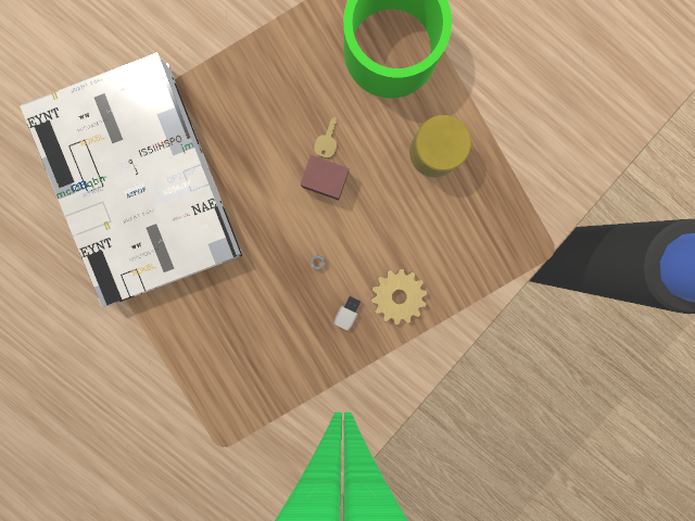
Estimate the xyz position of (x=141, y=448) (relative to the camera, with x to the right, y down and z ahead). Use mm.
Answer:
(-205, 188, 400)

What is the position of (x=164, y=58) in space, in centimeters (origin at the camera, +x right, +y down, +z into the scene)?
(-17.5, -19.4, 38.3)

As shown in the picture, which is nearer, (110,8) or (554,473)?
(110,8)

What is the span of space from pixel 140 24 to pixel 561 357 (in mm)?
1260

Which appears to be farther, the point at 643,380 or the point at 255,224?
the point at 643,380

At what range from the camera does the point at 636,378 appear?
118.5cm

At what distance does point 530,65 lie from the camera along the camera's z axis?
0.385 m

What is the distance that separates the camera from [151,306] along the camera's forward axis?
393 mm

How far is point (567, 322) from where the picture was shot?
1177mm

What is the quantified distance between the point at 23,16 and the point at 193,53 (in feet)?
0.540

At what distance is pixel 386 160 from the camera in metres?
0.388

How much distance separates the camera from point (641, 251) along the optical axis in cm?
38.3

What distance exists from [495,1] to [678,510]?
1.548 m

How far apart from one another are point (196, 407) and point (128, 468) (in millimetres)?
92

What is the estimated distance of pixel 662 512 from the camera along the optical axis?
1.204m

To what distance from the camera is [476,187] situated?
15.34 inches
